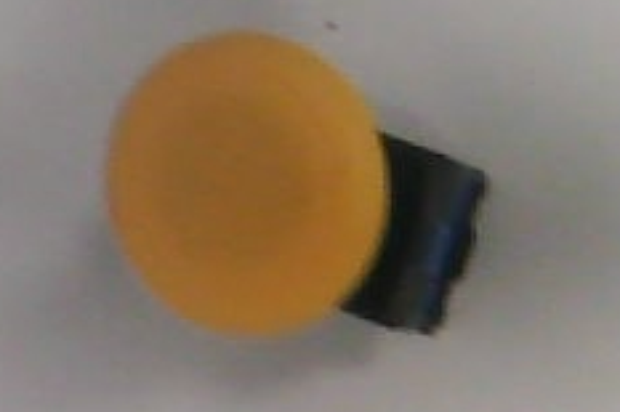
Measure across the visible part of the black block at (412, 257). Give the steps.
Physical span ≈ 2.9 cm
Edge pixels: (397, 327), (437, 153)
Span in the image = √((437 - 397)² + (327 - 153)²) = 179 px
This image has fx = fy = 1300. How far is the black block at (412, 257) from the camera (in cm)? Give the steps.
Depth = focal length × physical span / span in the image = 1300 × 2.9 / 179 = 21.1 cm
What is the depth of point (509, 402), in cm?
23.9
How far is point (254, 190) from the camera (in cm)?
17.0
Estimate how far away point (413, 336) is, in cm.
24.2
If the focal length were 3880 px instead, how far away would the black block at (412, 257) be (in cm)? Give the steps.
Depth = focal length × physical span / span in the image = 3880 × 2.9 / 179 = 62.9 cm
